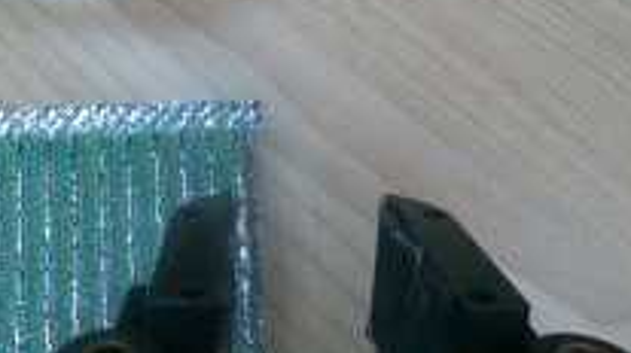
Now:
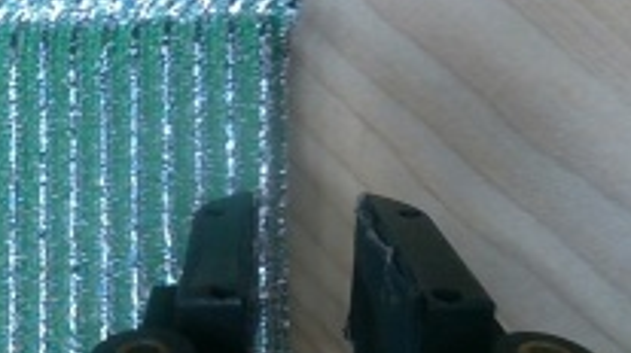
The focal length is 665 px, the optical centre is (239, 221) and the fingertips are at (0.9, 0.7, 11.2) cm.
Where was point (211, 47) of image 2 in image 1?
[194, 152]
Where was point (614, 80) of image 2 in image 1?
[505, 180]
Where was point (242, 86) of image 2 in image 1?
[222, 183]
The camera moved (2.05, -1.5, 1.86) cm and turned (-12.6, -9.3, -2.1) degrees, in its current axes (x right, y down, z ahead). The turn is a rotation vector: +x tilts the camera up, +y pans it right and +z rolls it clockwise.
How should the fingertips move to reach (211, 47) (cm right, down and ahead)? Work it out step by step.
Match in image 1: (194, 152)
Lens distortion: small
Without the rotation = (194, 152) rotated by (12.6, 9.3, 2.1) degrees = (309, -2)
Parallax in x = 309 − 211 = 98 px
Pixels from centre = 309 − 239 = 70 px
Depth = (focal length × move right − pixels from centre × move ahead) ÷ parallax = (665 × 2.05 − 70 × 1.86) ÷ 98 = (1363.25 − 130.2) ÷ 98 = 1233.05 ÷ 98 = 12.6 cm
Right of the camera = (x − centre x) × depth ÷ focal length = (211 − 239) × 12.6 ÷ 665 = -0.5 cm
Down from the camera = (y − centre y) × depth ÷ focal length = (47 − 221) × 12.6 ÷ 665 = -3.3 cm
From the fingertips = (right, down, depth) − fingertips = (-0.5, -3.3, 12.6) − (0.9, 0.7, 11.2) = (-1.4, -4.0, 1.4) cm
Is that point where the fingertips would close? no
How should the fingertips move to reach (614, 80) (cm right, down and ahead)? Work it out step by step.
Match in image 1: (505, 180)
Lens distortion: small
Without the rotation = (505, 180) rotated by (12.6, 9.3, 2.1) degrees = (659, 31)
Parallax in y = 31 − 80 = -49 px
Pixels from centre = 31 − 221 = -190 px
Depth = (focal length × move down − pixels from centre × move ahead) ÷ parallax = (665 × (-1.5) − (-190) × 1.86) ÷ (-49) = (-997.5 − (-353.4)) ÷ (-49) = -644.1 ÷ (-49) = 13.1 cm
Right of the camera = (x − centre x) × depth ÷ focal length = (614 − 239) × 13.1 ÷ 665 = 7.4 cm
Down from the camera = (y − centre y) × depth ÷ focal length = (80 − 221) × 13.1 ÷ 665 = -2.8 cm
From the fingertips = (right, down, depth) − fingertips = (7.4, -2.8, 13.1) − (0.9, 0.7, 11.2) = (6.5, -3.5, 1.9) cm
Is that point where the fingertips would close? no
